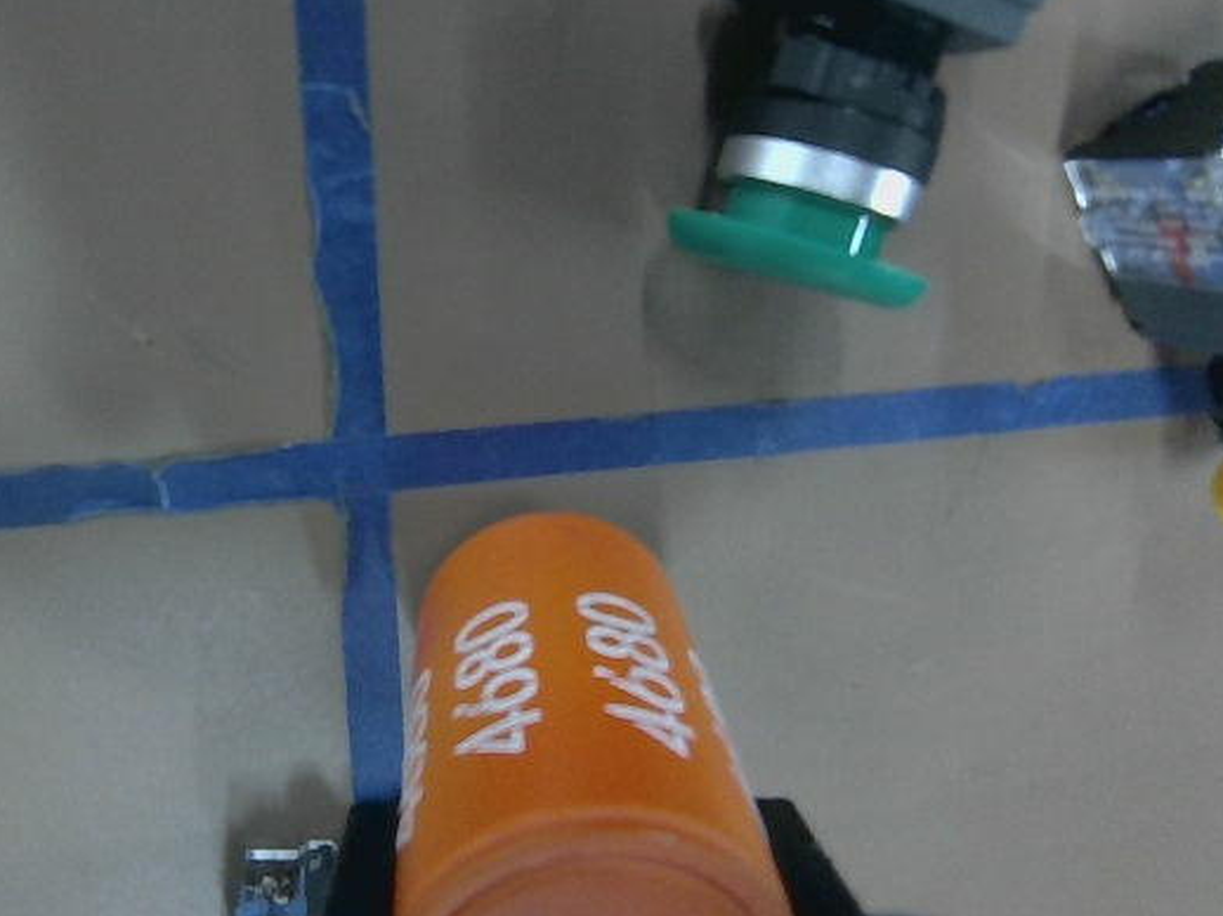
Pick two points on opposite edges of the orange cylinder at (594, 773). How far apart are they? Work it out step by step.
True size ≈ 4.2 cm
Opposite edges: (404, 773), (737, 773)
Apparent size = 737 - 404 = 333 px
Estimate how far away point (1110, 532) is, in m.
0.22
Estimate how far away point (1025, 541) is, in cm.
21.4
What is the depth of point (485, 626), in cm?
15.9
